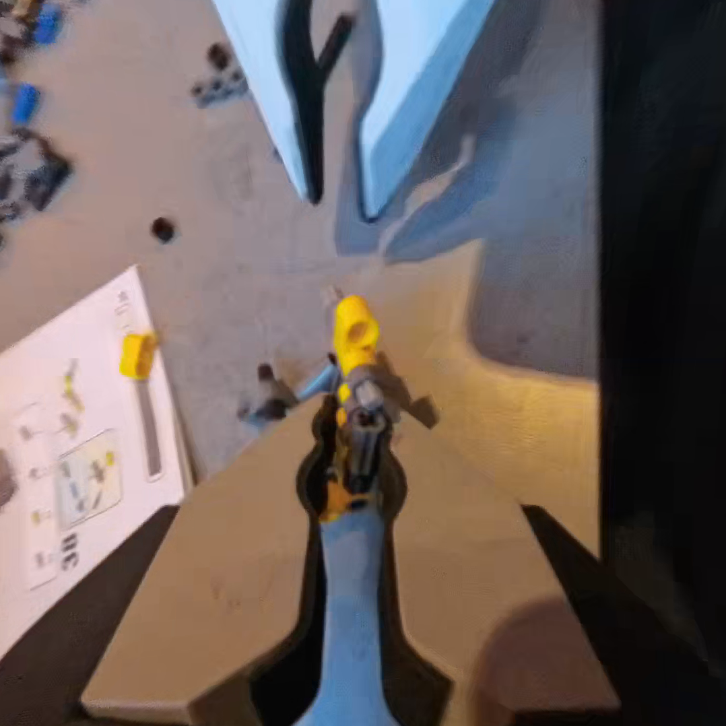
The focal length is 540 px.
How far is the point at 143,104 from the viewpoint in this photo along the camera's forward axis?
22.7 cm

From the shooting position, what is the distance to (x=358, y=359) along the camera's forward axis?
0.12 meters

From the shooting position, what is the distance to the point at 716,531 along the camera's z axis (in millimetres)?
131

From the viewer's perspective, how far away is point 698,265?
0.436 ft

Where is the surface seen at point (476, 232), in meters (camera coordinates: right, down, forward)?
(0.032, -0.034, 0.161)

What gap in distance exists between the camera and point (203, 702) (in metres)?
0.06

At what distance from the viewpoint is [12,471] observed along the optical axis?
207 mm

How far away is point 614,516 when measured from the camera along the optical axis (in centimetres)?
14.7

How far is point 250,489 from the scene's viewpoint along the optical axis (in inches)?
3.78

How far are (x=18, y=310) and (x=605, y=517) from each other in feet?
0.77

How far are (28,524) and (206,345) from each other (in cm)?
9.8

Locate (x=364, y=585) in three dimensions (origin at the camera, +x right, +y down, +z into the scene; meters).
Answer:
(0.000, 0.065, 0.148)

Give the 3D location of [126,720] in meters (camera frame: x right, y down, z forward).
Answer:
(-0.028, 0.042, 0.056)

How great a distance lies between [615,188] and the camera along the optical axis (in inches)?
6.14
